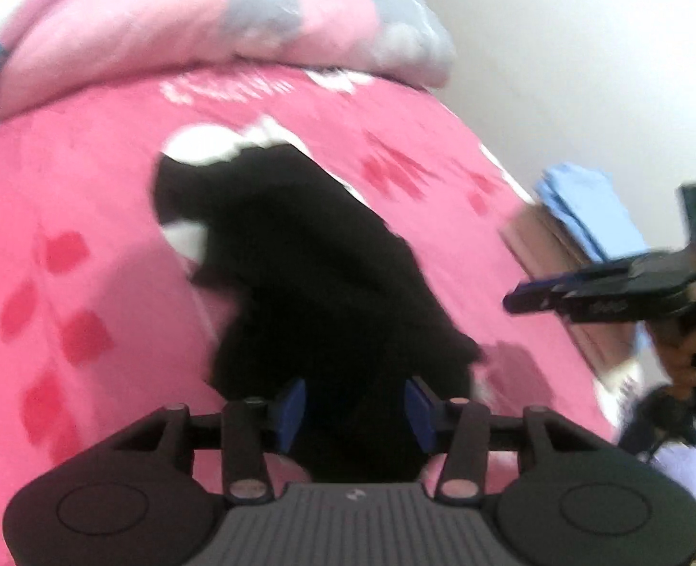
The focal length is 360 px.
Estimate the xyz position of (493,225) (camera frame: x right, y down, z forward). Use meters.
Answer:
(0.240, -0.097, 0.552)

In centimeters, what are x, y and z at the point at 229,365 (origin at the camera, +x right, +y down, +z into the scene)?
(-9.2, 6.3, 26.2)

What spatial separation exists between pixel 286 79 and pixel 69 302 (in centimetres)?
49.7

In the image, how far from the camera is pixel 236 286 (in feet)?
0.972

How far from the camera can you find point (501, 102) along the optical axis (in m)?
1.222

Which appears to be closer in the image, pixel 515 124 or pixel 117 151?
pixel 117 151

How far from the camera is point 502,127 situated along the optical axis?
1.259 m

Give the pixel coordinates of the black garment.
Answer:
(313, 279)

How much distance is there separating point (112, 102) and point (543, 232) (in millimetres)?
623

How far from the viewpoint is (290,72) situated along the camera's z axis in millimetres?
541

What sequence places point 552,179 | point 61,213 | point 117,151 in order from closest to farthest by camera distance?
point 61,213, point 117,151, point 552,179

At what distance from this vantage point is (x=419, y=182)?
52.6 cm

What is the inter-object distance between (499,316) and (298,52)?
511 mm

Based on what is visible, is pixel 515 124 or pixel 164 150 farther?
pixel 515 124

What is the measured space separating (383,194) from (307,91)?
260 millimetres

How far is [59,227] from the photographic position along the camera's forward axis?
0.262 m

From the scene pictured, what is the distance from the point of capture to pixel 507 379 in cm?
38.0

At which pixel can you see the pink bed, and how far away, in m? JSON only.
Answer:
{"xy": [64, 202], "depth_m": 0.275}

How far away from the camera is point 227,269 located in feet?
0.985
